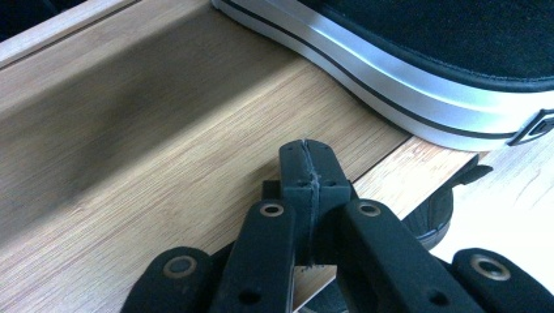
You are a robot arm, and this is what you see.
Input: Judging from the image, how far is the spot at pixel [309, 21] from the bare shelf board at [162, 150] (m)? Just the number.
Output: 0.087
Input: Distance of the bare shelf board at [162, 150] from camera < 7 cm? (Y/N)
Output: N
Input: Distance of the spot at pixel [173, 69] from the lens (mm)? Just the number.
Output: 151
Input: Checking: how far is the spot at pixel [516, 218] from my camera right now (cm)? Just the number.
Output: 26.8
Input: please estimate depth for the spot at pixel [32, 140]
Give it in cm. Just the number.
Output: 13.9
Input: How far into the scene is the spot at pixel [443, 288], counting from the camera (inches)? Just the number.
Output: 1.9
